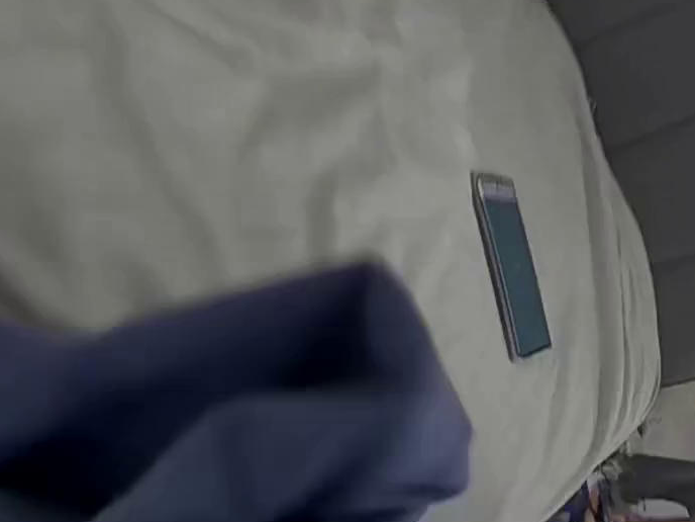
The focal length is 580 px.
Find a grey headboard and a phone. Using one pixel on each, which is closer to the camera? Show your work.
Grey headboard: pixel (693, 113), depth ≈ 60.9 cm
Phone: pixel (511, 264), depth ≈ 48.6 cm
Comparison: 48.6 < 60.9
Closer: phone
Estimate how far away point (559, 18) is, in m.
0.726
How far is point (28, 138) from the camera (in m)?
0.220
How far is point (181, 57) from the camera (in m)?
0.287
